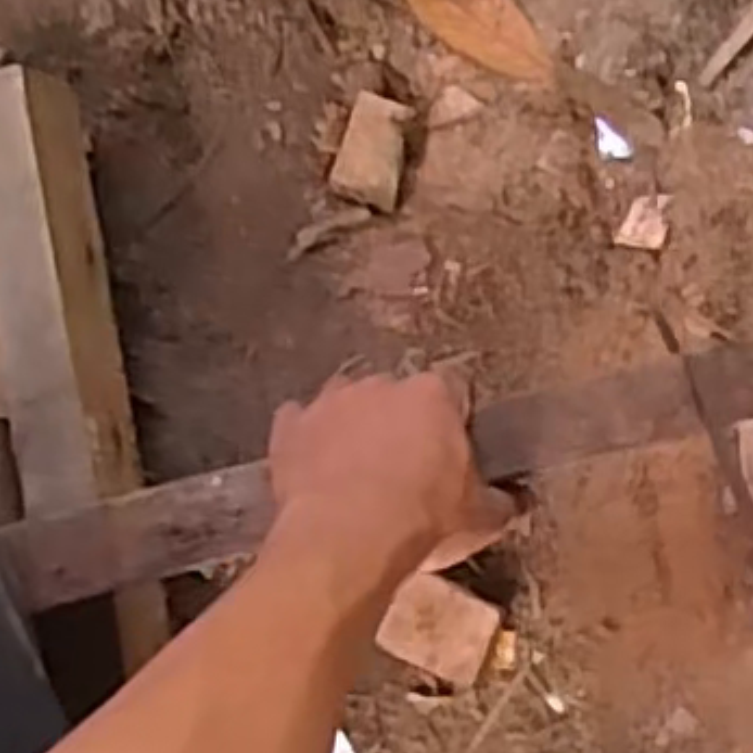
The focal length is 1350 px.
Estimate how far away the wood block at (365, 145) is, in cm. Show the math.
Edges: (395, 100), (359, 205)
Physical size ≈ 6.0 cm
Size in the image = √((395 − 359)² + (205 − 100)²) = 111 px
Depth = focal length × physical size / size in the image = 1350 × 6.0 / 111 = 73.0 cm
